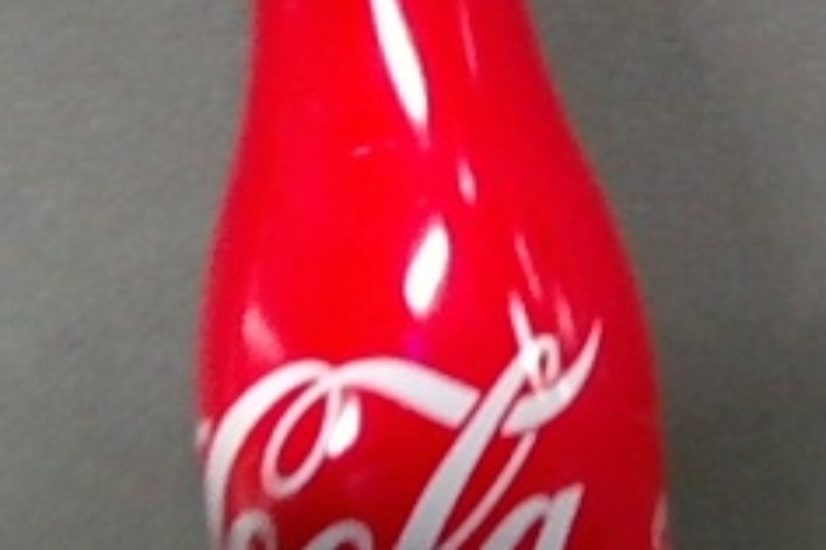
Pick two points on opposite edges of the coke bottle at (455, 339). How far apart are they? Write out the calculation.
True span ≈ 4.6 cm
Edges: (201, 359), (644, 325)
Apparent span = √((644 - 201)² + (359 - 325)²) = 444 px
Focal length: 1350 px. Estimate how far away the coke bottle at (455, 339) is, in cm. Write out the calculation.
Distance = focal length × true span / apparent span = 1350 × 4.6 / 444 = 14.0 cm
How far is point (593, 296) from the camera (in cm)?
13.9
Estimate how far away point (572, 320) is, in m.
0.136
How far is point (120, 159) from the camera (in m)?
0.176
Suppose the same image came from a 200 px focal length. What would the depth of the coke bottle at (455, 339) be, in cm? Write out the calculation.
Distance = focal length × true span / apparent span = 200 × 4.6 / 444 = 2.1 cm
